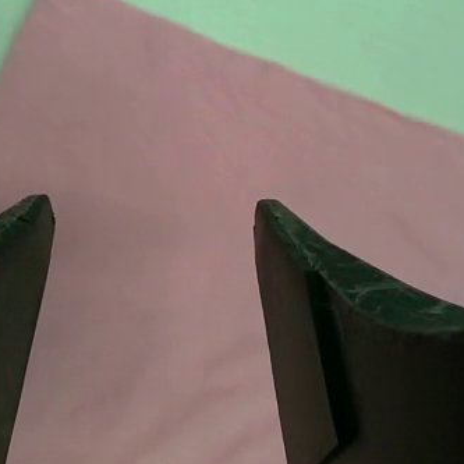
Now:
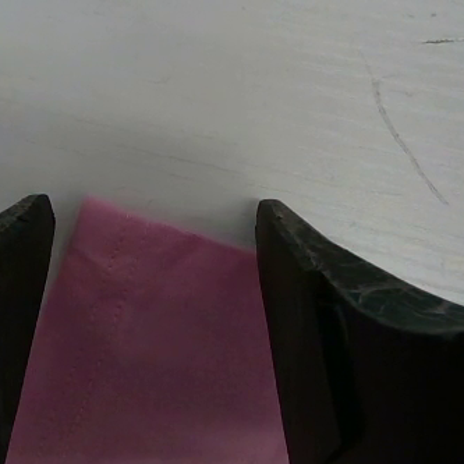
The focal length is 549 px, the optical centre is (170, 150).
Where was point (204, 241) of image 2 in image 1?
[118, 7]
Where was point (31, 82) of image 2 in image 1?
out of view
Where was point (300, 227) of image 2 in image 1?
on the gripper
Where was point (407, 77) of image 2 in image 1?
out of view
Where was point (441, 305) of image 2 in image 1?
on the gripper
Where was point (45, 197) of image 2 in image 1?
on the gripper
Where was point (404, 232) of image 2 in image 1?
[232, 13]
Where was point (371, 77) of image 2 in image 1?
out of view
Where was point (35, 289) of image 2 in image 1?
on the gripper
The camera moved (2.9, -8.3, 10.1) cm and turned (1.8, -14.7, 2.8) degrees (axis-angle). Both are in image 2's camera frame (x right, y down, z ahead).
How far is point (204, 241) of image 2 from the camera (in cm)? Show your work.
Same point in image 1: (118, 7)
Lens distortion: small
Without the rotation = (118, 7) rotated by (-1.8, 14.7, -2.8) degrees = (253, 24)
Shift in y = 24 − 241 = -217 px
Pixels from centre = 24 − 150 = -126 px
Depth = (focal length × move down − pixels from centre × move ahead) ÷ shift = (549 × (-8.3) − (-126) × 10.1) ÷ (-217) = (-4556.7 − (-1272.6)) ÷ (-217) = -3284.1 ÷ (-217) = 15.1 cm
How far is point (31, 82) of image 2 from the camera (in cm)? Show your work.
Same point in image 1: out of view, so can't triangulate
Depth by eye ≈ 16.3 cm
